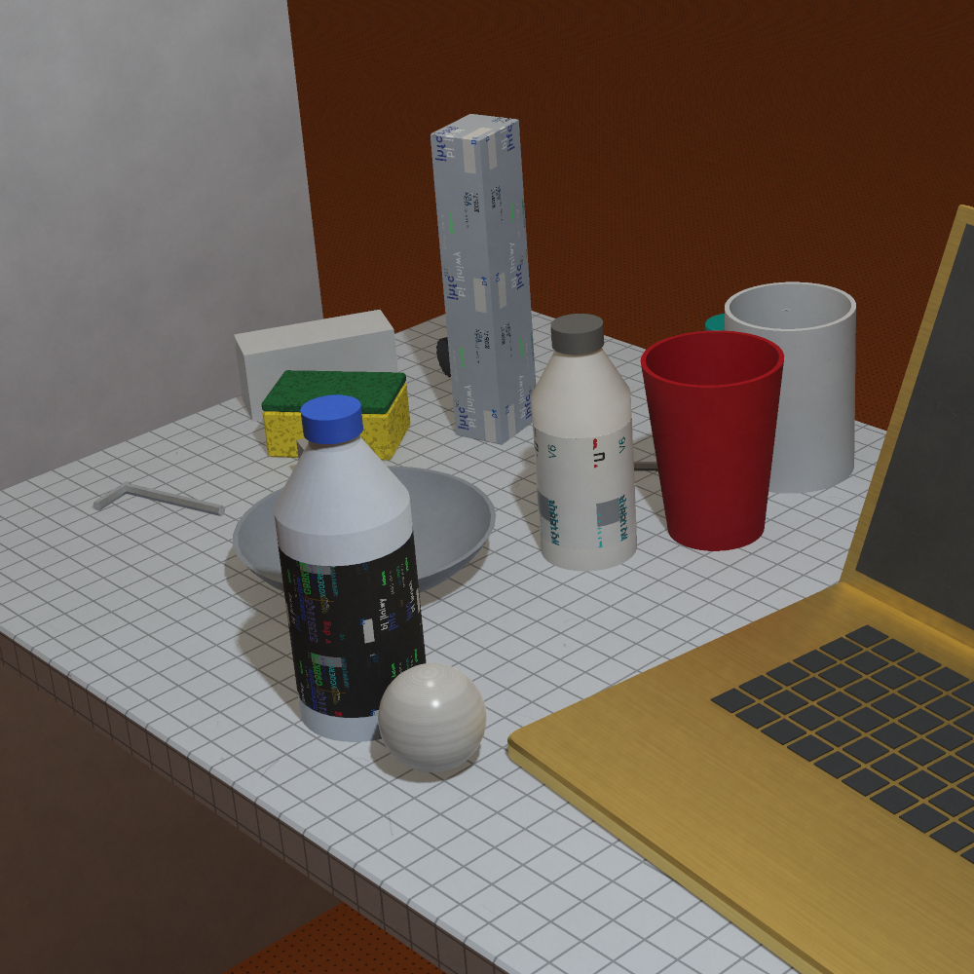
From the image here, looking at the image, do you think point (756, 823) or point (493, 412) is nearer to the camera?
point (756, 823)

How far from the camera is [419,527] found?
4.094 ft

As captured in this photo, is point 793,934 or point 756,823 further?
point 756,823

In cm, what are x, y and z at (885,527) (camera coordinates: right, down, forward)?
(22.0, 2.2, 112.1)

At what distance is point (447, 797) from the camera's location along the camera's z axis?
3.298 feet

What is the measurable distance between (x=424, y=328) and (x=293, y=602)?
55.4 cm

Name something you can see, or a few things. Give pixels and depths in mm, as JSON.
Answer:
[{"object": "block", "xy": [313, 352], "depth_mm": 1414}, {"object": "mug", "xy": [806, 378], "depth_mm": 1234}]

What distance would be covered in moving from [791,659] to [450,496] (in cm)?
26.6

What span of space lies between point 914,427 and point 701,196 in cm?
286.4

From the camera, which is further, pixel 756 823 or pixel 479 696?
pixel 479 696

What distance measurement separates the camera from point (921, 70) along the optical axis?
15.033 ft

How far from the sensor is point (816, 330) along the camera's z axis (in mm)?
1221

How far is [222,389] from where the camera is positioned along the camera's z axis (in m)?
1.764

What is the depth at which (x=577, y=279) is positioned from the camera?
3.573 m

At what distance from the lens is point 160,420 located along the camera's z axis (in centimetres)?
172.9

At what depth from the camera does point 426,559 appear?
3.994ft

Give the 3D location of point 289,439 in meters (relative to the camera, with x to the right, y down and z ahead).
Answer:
(-0.132, -0.032, 1.358)

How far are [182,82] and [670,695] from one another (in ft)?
2.660
